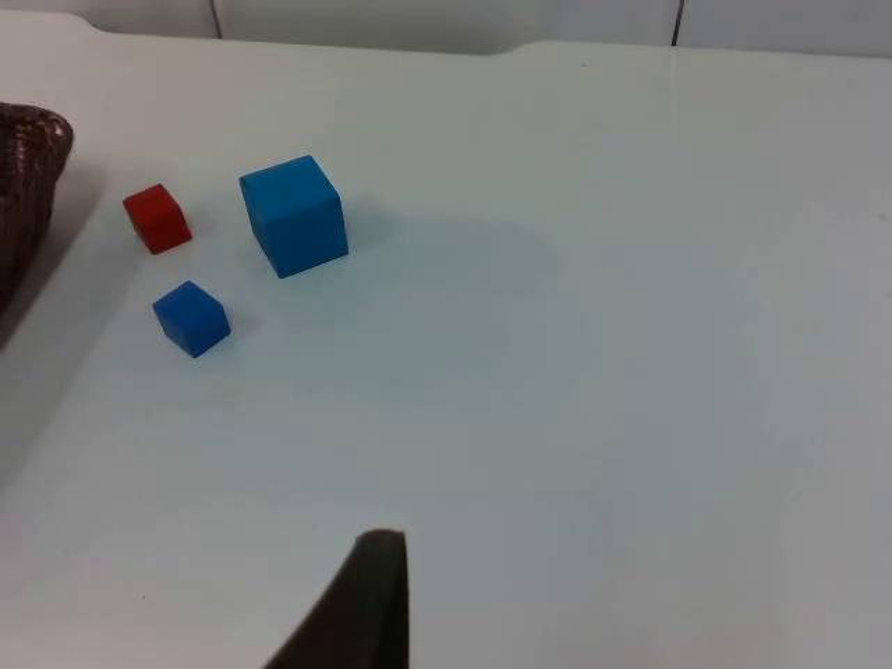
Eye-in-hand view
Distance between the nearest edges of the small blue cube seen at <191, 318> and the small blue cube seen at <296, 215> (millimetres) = 46
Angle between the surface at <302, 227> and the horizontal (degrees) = 86
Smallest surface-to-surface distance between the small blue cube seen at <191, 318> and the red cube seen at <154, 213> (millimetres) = 70
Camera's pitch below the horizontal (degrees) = 48
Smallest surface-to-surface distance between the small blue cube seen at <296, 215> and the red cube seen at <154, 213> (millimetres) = 49
